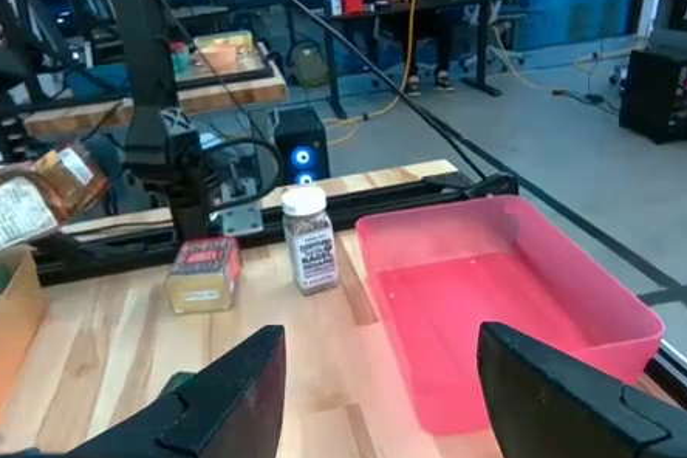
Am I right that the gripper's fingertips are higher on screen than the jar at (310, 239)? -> no
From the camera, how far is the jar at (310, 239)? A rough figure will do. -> about 523 mm
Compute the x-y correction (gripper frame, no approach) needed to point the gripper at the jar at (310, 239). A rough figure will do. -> 50 mm left, 97 mm down
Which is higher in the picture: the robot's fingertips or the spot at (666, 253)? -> the spot at (666, 253)
